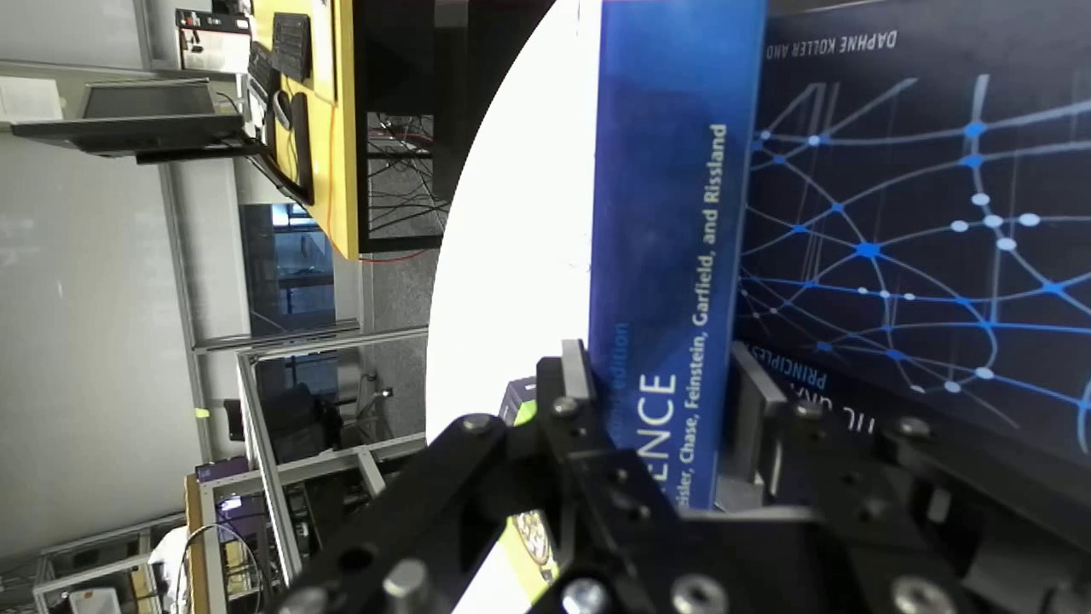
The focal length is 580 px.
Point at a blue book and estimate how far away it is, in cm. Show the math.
Location: (664, 213)
Opposite edges: (592, 248), (739, 254)
Size in pixels = √((739 - 592)² + (254 - 248)²) = 147 px
Actual size ≈ 3.4 cm
Depth = focal length × actual size / size in pixels = 580 × 3.4 / 147 = 13.4 cm
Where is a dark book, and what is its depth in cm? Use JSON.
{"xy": [903, 264], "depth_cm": 21.3}
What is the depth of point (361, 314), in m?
4.060
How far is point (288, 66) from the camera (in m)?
1.431
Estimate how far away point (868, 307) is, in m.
0.226
